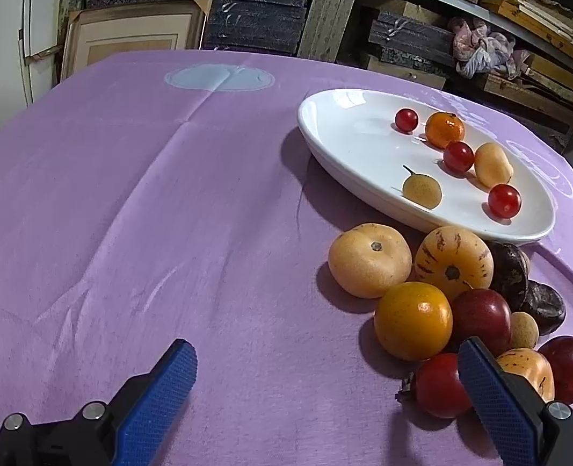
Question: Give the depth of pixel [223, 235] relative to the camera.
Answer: 202 mm.

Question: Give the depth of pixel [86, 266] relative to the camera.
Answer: 168 mm.

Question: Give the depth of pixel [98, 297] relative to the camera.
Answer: 155 mm.

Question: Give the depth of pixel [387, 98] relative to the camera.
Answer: 364 mm.

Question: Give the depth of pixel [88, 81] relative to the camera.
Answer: 413 mm.

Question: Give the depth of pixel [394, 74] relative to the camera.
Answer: 1219 mm.

